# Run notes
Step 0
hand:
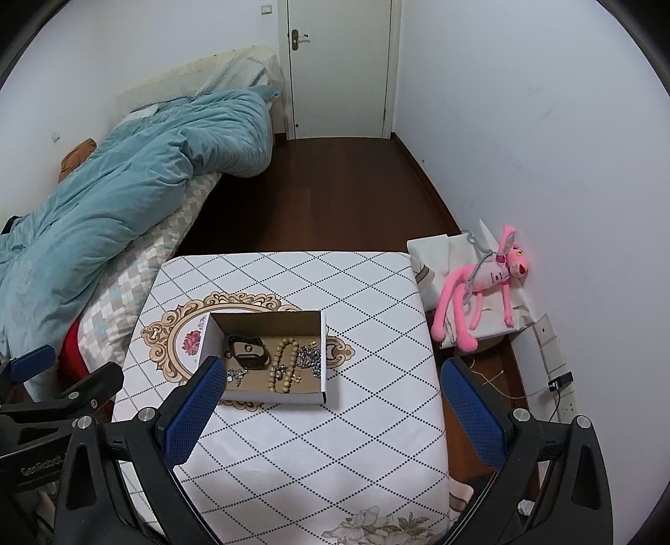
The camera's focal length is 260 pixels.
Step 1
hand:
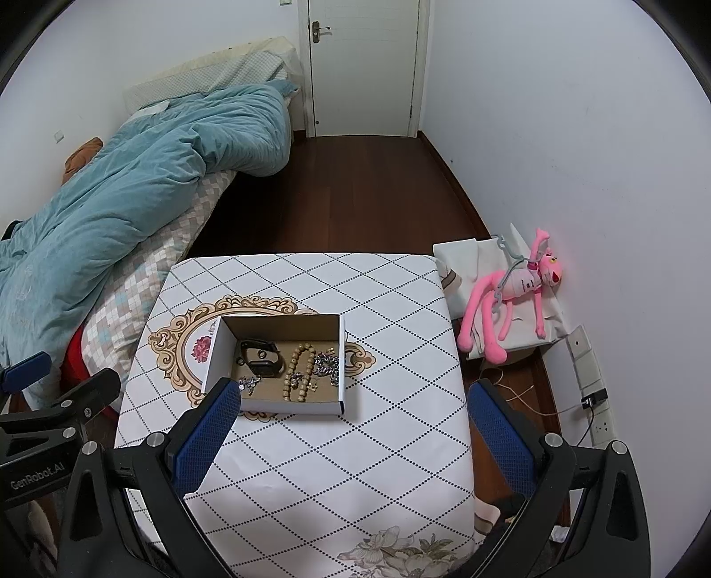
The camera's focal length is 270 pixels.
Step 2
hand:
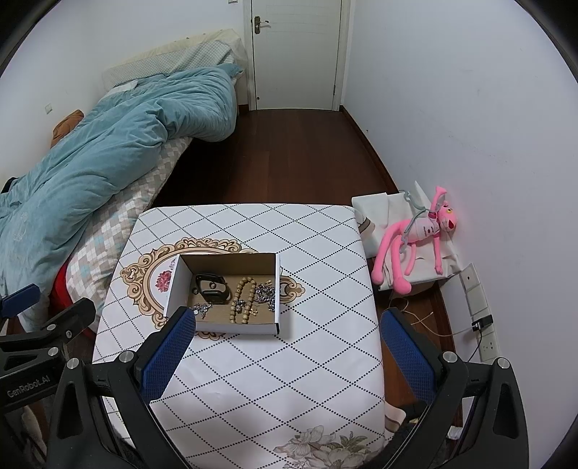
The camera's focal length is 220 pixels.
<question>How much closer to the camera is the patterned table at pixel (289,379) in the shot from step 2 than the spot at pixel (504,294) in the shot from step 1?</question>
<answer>43.4 centimetres</answer>
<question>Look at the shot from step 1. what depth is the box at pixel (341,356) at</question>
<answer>32.5 centimetres</answer>
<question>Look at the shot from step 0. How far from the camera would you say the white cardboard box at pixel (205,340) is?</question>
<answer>33.8 centimetres</answer>
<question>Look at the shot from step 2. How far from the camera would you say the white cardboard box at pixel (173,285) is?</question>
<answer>32.9 centimetres</answer>
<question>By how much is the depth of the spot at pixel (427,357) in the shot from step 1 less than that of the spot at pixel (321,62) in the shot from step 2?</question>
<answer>113.1 centimetres</answer>
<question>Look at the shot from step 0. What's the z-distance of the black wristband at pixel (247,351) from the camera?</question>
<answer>39.3 centimetres</answer>
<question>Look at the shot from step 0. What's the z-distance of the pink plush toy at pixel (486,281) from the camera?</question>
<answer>72.8 centimetres</answer>
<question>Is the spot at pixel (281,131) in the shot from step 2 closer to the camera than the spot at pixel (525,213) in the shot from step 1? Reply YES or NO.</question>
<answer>NO</answer>
